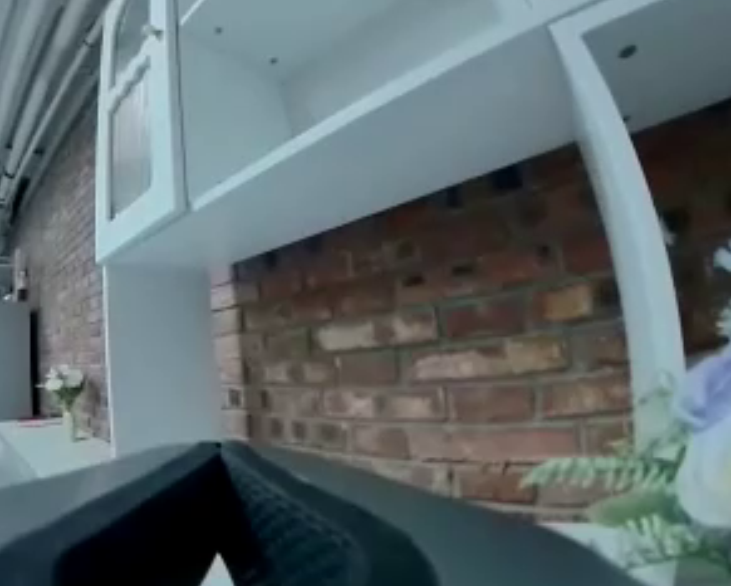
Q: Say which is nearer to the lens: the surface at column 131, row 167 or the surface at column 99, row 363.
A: the surface at column 131, row 167
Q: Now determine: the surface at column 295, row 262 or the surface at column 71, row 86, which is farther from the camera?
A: the surface at column 71, row 86
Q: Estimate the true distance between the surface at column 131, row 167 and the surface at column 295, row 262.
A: approx. 34.3 centimeters
